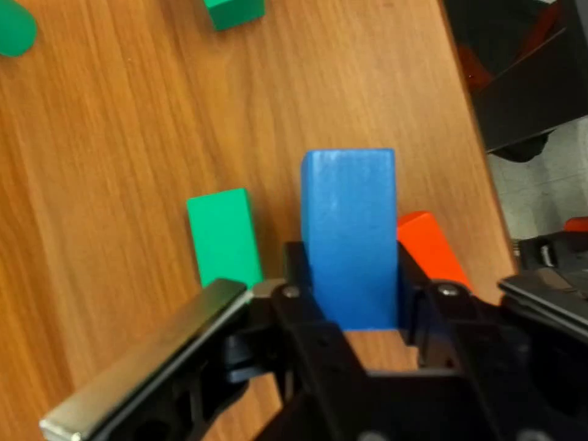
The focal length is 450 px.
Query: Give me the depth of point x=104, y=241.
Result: 0.248 m
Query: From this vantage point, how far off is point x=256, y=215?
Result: 0.247 m
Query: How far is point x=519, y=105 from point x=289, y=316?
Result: 0.521 m
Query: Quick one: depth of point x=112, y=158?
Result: 0.249 m
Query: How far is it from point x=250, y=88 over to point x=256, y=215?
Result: 0.071 m
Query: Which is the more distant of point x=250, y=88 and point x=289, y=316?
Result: Point x=250, y=88
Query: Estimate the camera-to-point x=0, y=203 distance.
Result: 0.250 m
